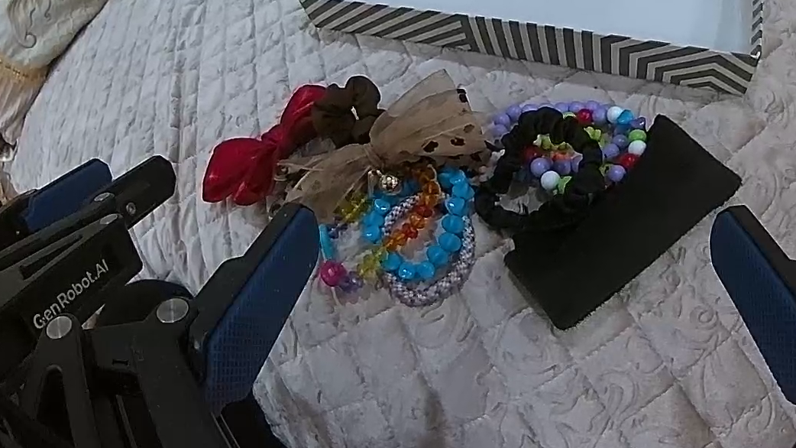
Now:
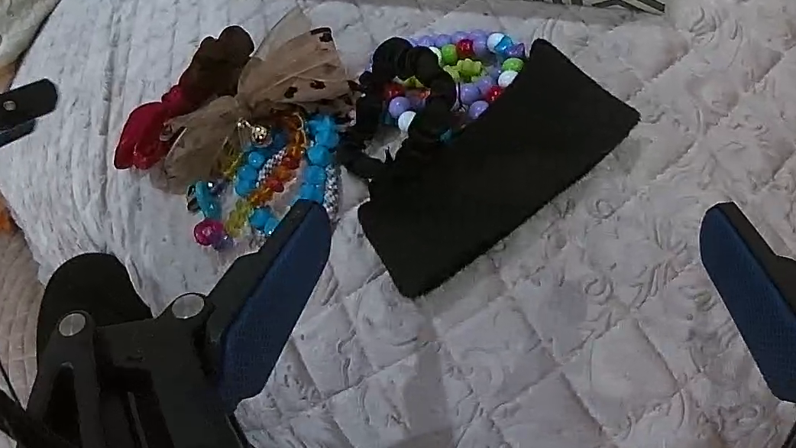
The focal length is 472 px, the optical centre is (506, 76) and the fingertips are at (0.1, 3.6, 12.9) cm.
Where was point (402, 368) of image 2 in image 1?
[540, 394]
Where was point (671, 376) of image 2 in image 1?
[762, 383]
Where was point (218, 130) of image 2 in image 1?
[342, 176]
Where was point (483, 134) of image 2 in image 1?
[618, 193]
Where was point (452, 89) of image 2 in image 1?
[599, 156]
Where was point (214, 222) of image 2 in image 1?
[335, 263]
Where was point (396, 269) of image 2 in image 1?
[547, 308]
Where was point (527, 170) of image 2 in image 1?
[653, 223]
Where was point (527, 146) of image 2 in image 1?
[660, 204]
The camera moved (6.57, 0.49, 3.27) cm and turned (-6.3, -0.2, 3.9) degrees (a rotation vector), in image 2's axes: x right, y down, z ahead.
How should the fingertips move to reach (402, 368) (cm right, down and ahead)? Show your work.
Same point in image 1: (540, 394)
Lens distortion: too large to triangulate
Estimated depth ≈ 15.7 cm
Right of the camera ≈ -4.1 cm
Down from the camera ≈ 11.5 cm
From the fingertips = (right, down, depth) − fingertips = (-4.1, 11.5, 15.7) − (0.1, 3.6, 12.9) = (-4.2, 7.9, 2.8) cm
Would the fingertips close on that exact spot? no
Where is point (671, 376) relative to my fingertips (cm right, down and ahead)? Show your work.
Same point in image 1: (762, 383)
Lens distortion: too large to triangulate
Estimated depth ≈ 13.7 cm
Right of the camera ≈ 5.9 cm
Down from the camera ≈ 10.8 cm
From the fingertips = (right, down, depth) − fingertips = (5.9, 10.8, 13.7) − (0.1, 3.6, 12.9) = (5.8, 7.2, 0.8) cm
Would the fingertips close on that exact spot? no
